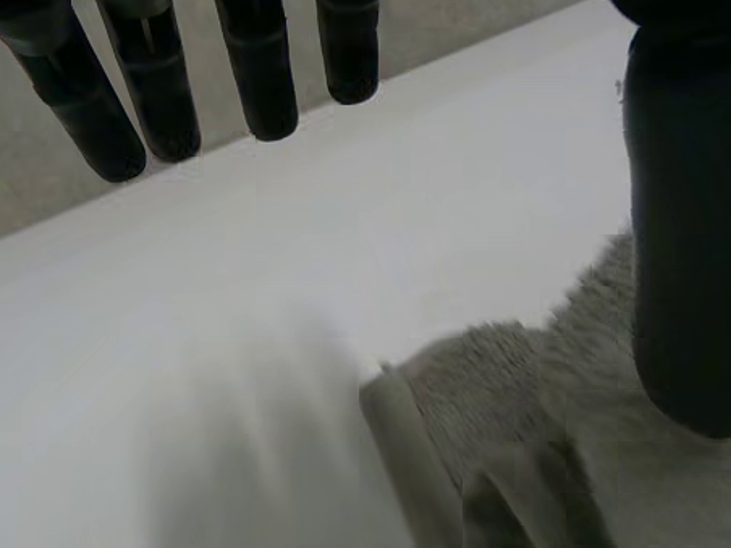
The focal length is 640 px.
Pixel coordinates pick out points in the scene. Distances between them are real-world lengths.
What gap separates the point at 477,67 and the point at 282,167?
242 millimetres

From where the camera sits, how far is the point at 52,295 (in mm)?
496

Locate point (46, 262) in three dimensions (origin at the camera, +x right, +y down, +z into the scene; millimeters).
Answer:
(-280, -10, 553)

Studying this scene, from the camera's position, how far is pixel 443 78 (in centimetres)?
68.0

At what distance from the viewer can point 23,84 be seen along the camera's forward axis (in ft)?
1.982

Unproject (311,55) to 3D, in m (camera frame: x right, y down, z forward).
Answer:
(-0.058, -0.232, 0.692)

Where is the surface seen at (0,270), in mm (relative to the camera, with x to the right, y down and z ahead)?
(-328, -3, 566)

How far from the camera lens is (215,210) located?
55.5 centimetres

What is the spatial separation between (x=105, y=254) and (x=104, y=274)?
35 millimetres

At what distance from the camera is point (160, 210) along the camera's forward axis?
0.586 metres

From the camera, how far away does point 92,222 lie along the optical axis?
23.86 inches

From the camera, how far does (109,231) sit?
0.573 metres

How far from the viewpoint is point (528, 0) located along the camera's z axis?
763mm

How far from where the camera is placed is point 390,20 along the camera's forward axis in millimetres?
712
